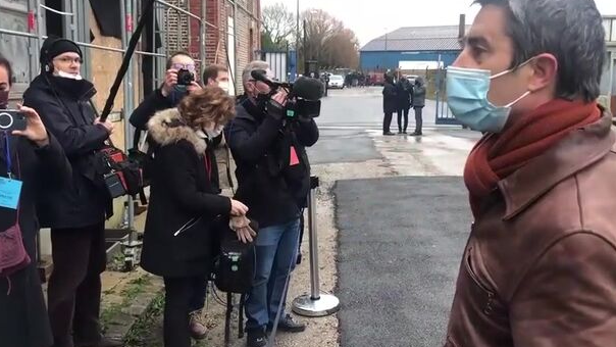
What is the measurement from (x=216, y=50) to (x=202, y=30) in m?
2.72

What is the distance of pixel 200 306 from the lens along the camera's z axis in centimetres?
400

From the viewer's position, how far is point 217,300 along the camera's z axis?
4788mm

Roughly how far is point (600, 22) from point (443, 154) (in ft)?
39.1

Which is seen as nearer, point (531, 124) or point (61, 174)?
point (531, 124)

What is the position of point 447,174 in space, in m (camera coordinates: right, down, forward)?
(2.29, 0.01, 10.54)

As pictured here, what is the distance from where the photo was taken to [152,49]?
752 cm

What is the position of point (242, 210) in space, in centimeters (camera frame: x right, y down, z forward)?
(-35, 20, 341)

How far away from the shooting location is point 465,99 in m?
1.48

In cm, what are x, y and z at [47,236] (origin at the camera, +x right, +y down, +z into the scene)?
(-197, 48, 489)

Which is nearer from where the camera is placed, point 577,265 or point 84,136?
point 577,265

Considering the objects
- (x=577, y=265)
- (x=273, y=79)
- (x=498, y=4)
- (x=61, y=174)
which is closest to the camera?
(x=577, y=265)

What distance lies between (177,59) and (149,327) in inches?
73.5

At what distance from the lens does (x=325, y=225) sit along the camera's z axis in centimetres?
719

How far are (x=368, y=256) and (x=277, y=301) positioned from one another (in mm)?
1993

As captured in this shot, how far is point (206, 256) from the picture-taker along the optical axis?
136 inches

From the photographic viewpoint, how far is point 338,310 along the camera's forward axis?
15.1 feet

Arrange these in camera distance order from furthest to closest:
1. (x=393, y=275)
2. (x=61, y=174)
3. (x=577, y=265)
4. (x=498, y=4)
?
1. (x=393, y=275)
2. (x=61, y=174)
3. (x=498, y=4)
4. (x=577, y=265)

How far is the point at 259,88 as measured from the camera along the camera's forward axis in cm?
380

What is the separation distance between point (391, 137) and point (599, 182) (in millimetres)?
15412

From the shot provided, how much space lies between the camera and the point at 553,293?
1121mm

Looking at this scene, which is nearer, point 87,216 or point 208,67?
point 87,216

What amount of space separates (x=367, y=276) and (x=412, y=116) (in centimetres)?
1857
